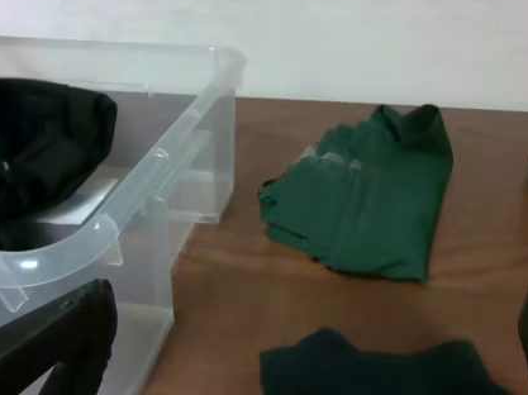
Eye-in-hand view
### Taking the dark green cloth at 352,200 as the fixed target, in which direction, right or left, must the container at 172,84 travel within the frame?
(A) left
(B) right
B

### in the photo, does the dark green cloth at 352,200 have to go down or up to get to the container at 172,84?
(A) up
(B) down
A

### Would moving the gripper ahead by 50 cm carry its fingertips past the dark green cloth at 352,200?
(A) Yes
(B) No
A

